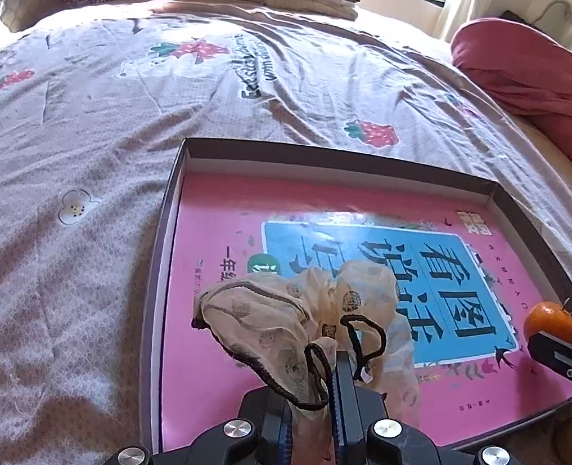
The z-distance from the camera to the point at (307, 158) is 272 millimeters.
As the crow flies, the tray at pixel (337, 157) to the point at (279, 249) is 101 millimeters.
The estimated distance from the point at (568, 375) to the point at (145, 268) is 251 millimeters.
The depth of the tray at pixel (337, 157) is 276 millimeters.
Comparing the point at (103, 350) and the point at (218, 168), the more distant object is the point at (218, 168).
As for the point at (238, 147) and the point at (568, 375), the farther away is the point at (238, 147).
